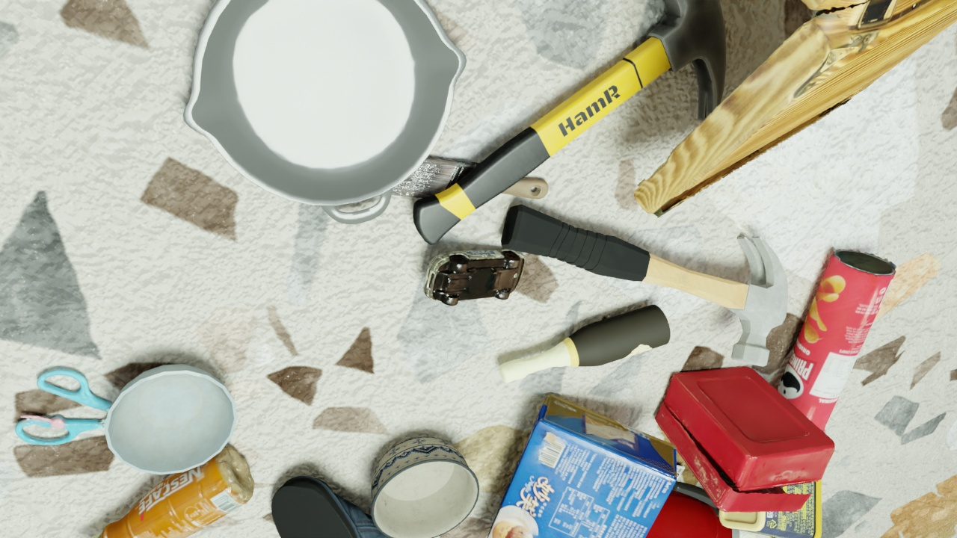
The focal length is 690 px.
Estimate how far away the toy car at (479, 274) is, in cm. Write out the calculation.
Edges: (426, 280), (521, 274)
True size across the line of sight ≈ 9.1 cm
Apparent size = √((521 - 426)² + (280 - 274)²) = 95 px
Depth = focal length · true size / apparent size = 690 · 9.1 / 95 = 66.1 cm
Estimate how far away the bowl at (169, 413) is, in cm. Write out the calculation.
Edges: (105, 419), (235, 419)
True size across the line of sight ≈ 11.7 cm
Apparent size = 235 - 105 = 130 px
Depth = focal length · true size / apparent size = 690 · 11.7 / 130 = 62.1 cm
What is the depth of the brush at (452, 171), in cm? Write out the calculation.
Edges: (392, 189), (547, 190)
True size across the line of sight ≈ 13.9 cm
Apparent size = √((547 - 392)² + (190 - 189)²) = 155 px
Depth = focal length · true size / apparent size = 690 · 13.9 / 155 = 61.9 cm
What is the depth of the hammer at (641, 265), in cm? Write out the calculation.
Edges: (512, 205), (771, 330)
True size across the line of sight ≈ 28.9 cm
Apparent size = √((771 - 512)² + (330 - 205)²) = 288 px
Depth = focal length · true size / apparent size = 690 · 28.9 / 288 = 69.2 cm
